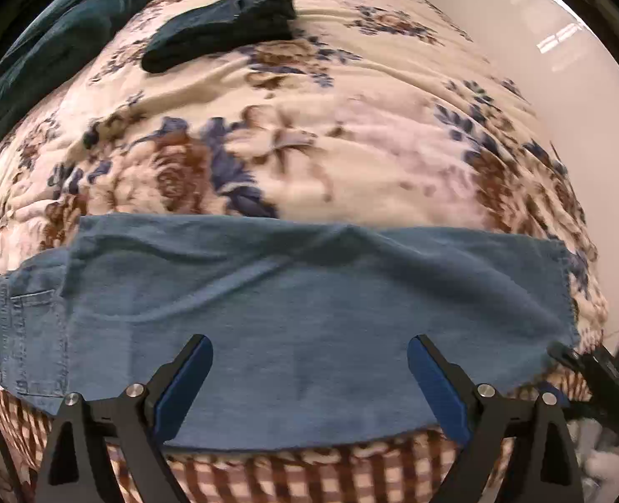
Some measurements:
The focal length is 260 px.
<question>Compare the depth of the spot at pixel (157, 327) and the floral blanket at (307, 147). Which is farther?</question>
<answer>the floral blanket at (307, 147)</answer>
<question>Who's farther from the camera here, the spot at pixel (142, 226) or the spot at pixel (400, 430)?</question>
<answer>the spot at pixel (142, 226)</answer>
<question>Estimate the distance that separates the spot at pixel (142, 226) and the floral blanket at (307, 147). A rough figure will do.</question>
<answer>177 mm</answer>
<question>What's the depth to the blue denim pants at (307, 297)? A rough figure will do.</question>
<answer>198 mm</answer>
<question>I need the actual distance from the spot at pixel (307, 327) to the blue denim pants at (307, 297), not the on-screen one. A rough figure will do.</question>
<answer>23 mm</answer>
